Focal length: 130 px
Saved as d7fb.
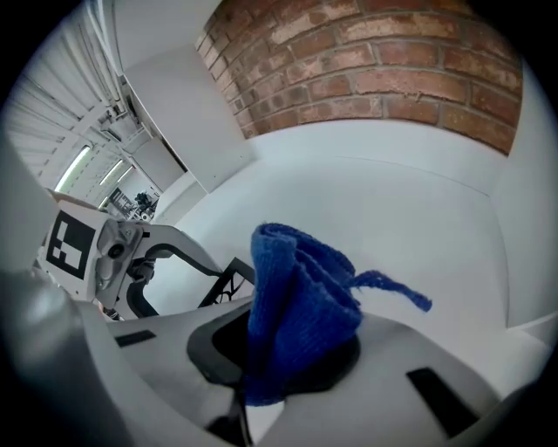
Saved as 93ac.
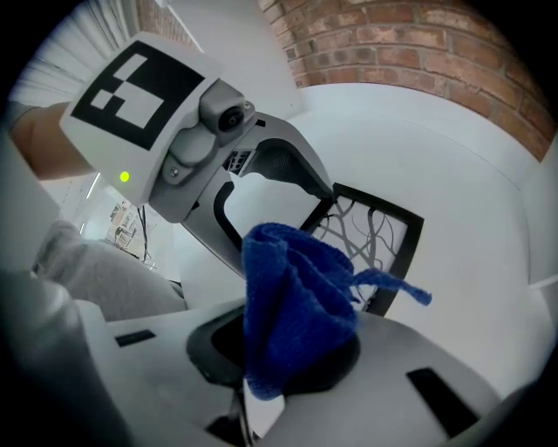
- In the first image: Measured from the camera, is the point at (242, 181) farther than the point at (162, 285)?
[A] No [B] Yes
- B
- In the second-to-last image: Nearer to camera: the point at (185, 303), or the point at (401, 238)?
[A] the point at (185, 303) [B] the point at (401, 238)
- B
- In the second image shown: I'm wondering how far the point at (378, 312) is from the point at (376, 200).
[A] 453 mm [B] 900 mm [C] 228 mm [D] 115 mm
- D
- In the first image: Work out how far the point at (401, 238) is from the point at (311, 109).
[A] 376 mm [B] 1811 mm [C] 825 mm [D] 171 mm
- A
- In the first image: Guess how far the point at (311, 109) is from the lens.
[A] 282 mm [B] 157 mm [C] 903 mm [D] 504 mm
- A
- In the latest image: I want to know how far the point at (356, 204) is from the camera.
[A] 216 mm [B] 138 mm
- B
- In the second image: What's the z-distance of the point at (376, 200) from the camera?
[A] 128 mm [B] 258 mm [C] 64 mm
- A
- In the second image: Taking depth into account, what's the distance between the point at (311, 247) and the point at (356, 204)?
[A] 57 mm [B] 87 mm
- B
